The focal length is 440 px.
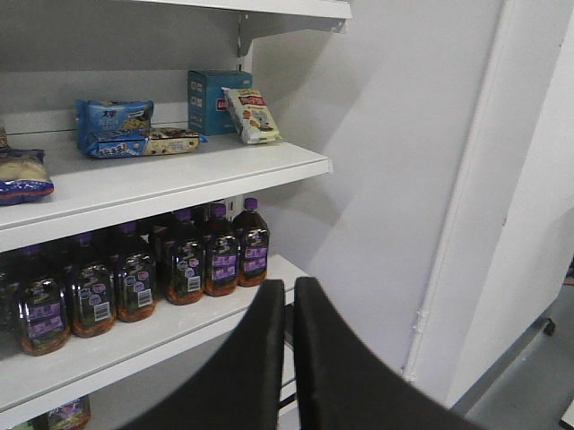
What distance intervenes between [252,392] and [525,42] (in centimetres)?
92.0

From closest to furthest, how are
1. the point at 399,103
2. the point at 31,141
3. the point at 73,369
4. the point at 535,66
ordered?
the point at 73,369
the point at 535,66
the point at 31,141
the point at 399,103

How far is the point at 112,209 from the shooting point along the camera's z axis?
0.66m

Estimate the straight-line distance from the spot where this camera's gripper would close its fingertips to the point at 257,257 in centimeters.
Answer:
87.5

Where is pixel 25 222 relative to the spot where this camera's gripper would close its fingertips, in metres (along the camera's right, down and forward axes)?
(-0.343, -0.003, 0.466)

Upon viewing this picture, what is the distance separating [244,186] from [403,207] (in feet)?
1.43

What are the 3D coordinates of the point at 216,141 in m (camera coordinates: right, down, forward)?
(-0.162, -0.141, 1.025)

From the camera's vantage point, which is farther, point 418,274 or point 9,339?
point 418,274

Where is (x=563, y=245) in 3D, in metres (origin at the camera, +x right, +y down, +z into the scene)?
(0.875, 0.137, 1.416)

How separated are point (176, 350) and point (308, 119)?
710mm

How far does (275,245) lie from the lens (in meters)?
1.46

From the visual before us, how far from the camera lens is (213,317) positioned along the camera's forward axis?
90.5 centimetres

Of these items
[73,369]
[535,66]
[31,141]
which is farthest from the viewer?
[31,141]

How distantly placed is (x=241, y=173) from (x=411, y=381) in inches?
28.85

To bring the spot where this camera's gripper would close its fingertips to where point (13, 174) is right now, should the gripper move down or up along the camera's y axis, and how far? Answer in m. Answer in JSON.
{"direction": "up", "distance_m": 0.070}

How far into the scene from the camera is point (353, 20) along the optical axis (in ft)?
3.50

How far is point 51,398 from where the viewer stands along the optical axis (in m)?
0.71

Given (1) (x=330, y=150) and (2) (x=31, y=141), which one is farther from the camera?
(1) (x=330, y=150)

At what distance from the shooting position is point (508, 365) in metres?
1.47

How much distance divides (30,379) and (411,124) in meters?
0.88

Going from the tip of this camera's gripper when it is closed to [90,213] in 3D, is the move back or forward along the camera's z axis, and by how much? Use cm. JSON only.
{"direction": "forward", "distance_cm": 51.7}

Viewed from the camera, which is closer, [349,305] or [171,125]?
[171,125]

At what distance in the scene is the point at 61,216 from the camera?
614mm

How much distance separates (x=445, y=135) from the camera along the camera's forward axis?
95.7cm

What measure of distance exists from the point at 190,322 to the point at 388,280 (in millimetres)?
528

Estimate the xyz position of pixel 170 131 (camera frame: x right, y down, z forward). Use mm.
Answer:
(-237, -144, 907)

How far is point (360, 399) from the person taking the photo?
6.5 centimetres
